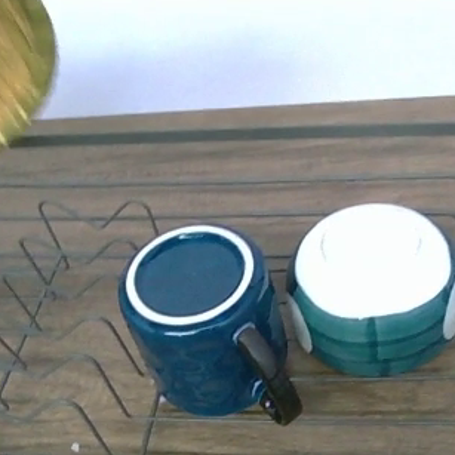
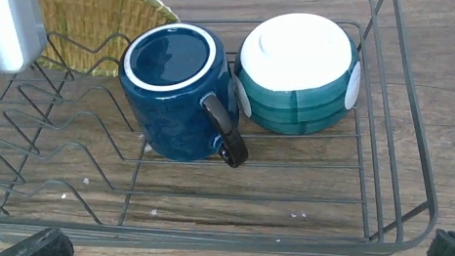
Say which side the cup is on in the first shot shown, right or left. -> right
